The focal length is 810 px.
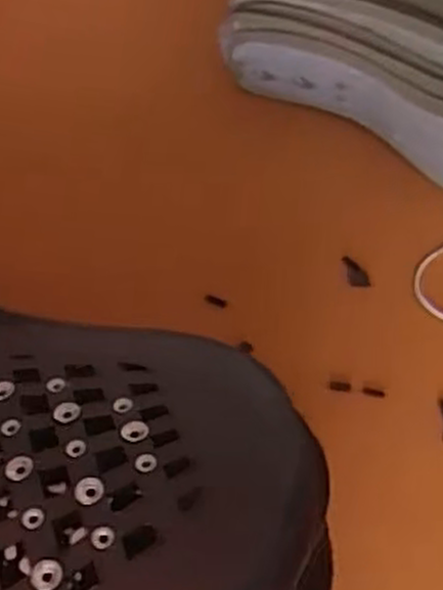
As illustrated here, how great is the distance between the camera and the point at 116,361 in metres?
0.27

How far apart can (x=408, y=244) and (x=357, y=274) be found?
0.03 metres

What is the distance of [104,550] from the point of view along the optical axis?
218 millimetres

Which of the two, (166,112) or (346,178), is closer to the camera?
(346,178)

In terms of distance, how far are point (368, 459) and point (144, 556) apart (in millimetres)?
171

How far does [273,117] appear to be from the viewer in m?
0.47

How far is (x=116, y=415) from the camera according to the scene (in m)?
0.25

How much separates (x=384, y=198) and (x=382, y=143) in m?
0.04

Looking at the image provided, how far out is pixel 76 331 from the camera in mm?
291

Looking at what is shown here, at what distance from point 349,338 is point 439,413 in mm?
51

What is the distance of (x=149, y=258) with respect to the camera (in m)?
0.47

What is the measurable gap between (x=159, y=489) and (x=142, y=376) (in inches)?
1.82

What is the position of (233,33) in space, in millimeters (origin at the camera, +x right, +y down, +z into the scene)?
(6, -142, 438)

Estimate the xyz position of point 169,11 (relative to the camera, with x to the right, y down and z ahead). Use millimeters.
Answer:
(-35, -186, 526)

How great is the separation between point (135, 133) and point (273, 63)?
0.344 ft

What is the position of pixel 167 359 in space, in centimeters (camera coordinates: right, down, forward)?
(-1.9, 2.1, 27.2)

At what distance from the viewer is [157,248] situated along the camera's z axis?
0.48 meters

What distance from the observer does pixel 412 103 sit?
15.90 inches

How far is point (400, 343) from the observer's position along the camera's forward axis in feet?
1.28
